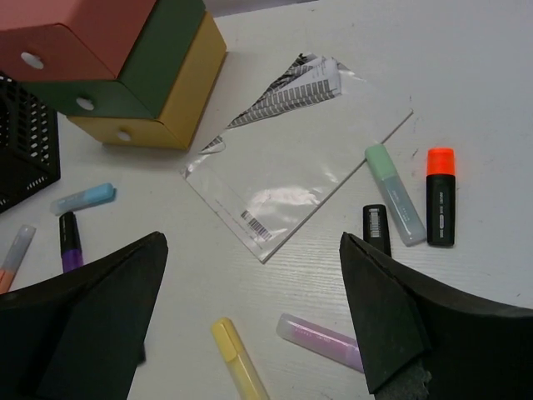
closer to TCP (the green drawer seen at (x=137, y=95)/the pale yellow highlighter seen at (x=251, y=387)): the pale yellow highlighter
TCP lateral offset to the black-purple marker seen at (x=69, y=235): left: 11 inches
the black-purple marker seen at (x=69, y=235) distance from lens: 19 inches
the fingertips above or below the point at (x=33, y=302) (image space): above
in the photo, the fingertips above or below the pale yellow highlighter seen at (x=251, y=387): above
